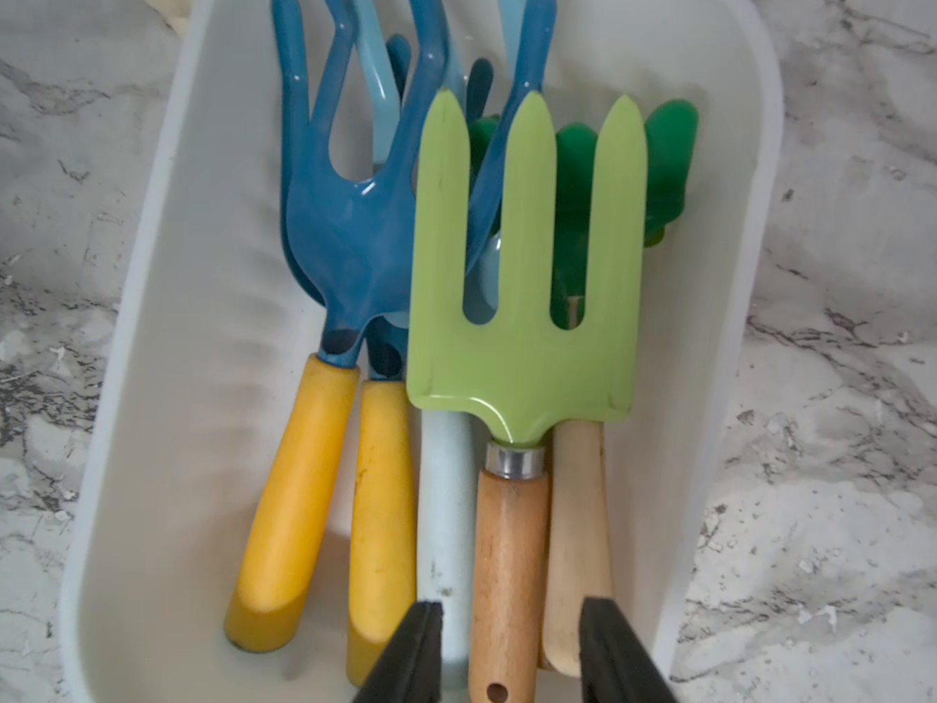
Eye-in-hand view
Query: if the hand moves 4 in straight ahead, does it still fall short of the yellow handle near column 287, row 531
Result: No.
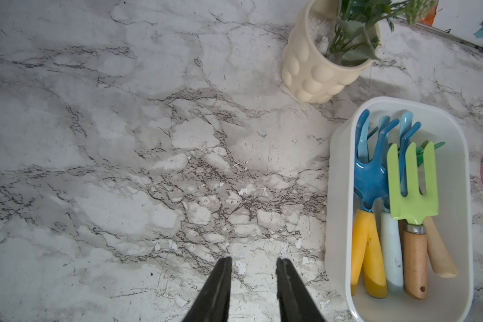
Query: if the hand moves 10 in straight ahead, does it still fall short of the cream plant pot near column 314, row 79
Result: No.
